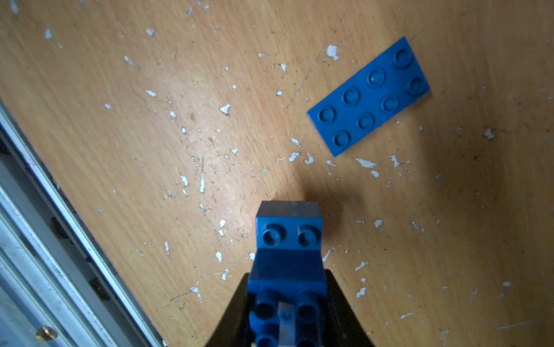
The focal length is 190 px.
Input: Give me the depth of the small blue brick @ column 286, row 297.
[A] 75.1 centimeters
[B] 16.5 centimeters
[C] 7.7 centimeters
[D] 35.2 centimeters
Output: C
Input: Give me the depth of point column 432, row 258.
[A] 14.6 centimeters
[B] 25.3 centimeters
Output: A
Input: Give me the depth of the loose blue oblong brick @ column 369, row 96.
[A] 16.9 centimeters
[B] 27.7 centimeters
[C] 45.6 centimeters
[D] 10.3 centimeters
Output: D
